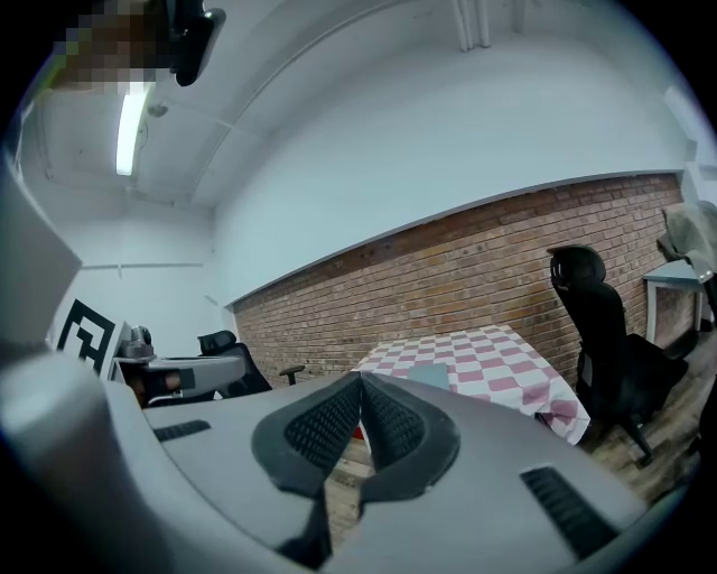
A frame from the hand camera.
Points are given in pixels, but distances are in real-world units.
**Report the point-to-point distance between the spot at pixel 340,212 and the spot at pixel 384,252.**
Roughly 0.41 m in a straight line.

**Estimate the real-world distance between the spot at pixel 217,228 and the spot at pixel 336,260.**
It's about 2.41 m.

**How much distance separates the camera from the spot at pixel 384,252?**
Looks like 1.10 m.

